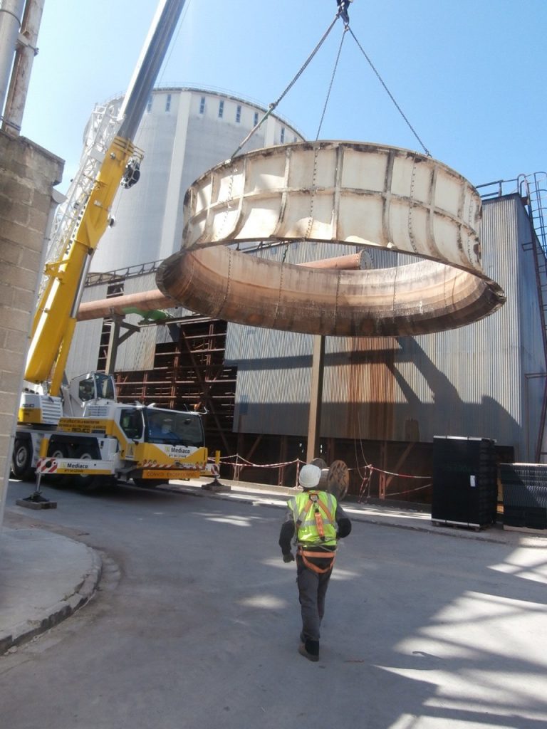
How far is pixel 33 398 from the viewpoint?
15750 millimetres

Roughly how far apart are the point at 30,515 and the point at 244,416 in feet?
40.8

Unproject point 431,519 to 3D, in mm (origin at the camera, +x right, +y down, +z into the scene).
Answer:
(4253, 4158, 13695)

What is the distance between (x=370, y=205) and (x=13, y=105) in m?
5.77

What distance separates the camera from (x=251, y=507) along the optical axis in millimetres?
14953

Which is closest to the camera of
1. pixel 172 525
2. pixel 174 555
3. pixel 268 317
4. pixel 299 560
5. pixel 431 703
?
pixel 431 703

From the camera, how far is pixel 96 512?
12.2 meters

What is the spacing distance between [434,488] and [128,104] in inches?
536

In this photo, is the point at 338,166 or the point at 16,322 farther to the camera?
the point at 338,166

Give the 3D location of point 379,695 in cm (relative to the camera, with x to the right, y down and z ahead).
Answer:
(83, 257, 396)

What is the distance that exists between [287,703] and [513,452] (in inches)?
570

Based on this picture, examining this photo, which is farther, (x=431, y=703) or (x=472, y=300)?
(x=472, y=300)

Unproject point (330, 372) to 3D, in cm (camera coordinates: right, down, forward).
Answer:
(231, 33, 2056)

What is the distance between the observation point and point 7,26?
214 inches

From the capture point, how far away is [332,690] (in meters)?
3.99

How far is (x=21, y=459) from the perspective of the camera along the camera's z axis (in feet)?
54.2

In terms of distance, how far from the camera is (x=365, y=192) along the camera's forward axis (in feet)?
29.7

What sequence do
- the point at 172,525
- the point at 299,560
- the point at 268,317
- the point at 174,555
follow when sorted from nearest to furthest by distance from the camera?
the point at 299,560, the point at 174,555, the point at 172,525, the point at 268,317

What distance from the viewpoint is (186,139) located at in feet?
166

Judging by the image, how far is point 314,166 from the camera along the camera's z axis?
9.21 metres

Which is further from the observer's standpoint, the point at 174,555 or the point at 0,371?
the point at 174,555

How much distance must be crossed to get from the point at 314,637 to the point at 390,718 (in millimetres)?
1071

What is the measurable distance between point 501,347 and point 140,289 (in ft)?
63.1
